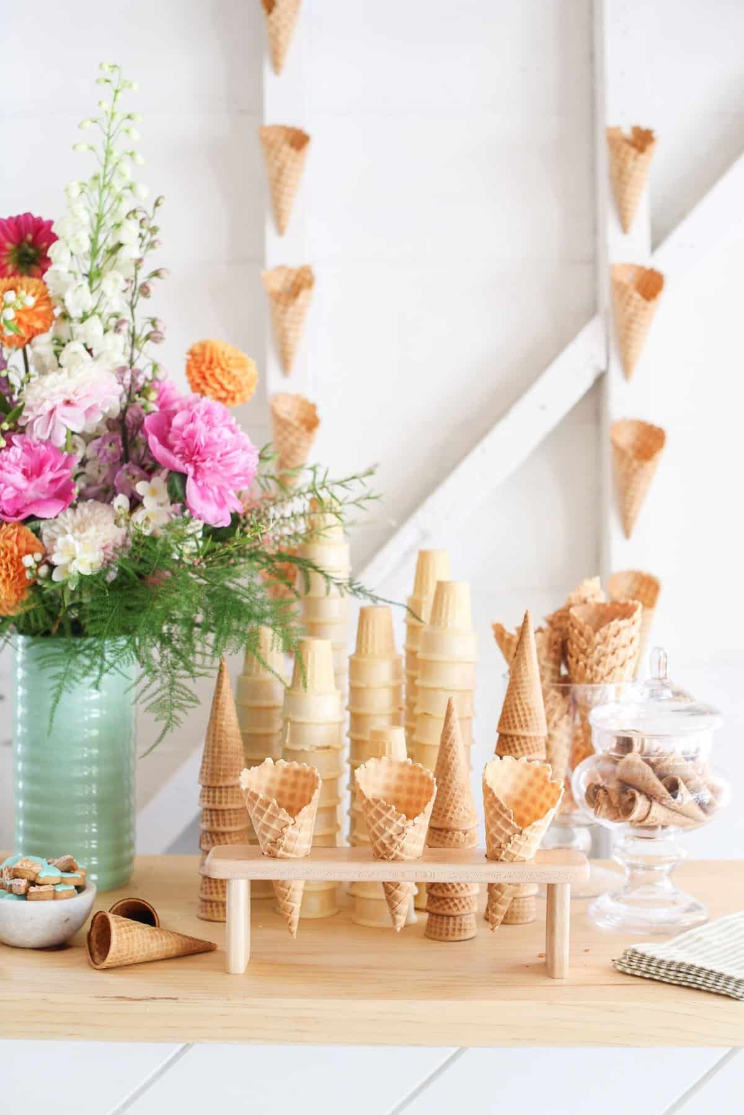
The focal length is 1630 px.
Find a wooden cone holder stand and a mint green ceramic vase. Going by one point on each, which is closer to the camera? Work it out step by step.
Wooden cone holder stand: at (411, 872), depth ≈ 135.6 cm
Mint green ceramic vase: at (74, 767), depth ≈ 156.7 cm
Compare the depths: 135.6 < 156.7
Answer: wooden cone holder stand
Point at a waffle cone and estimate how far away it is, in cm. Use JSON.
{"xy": [395, 819], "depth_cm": 135.3}
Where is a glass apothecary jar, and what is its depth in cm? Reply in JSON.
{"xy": [650, 797], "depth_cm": 145.9}
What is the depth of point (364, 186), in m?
2.012
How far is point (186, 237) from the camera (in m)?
2.011
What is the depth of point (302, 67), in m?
1.958
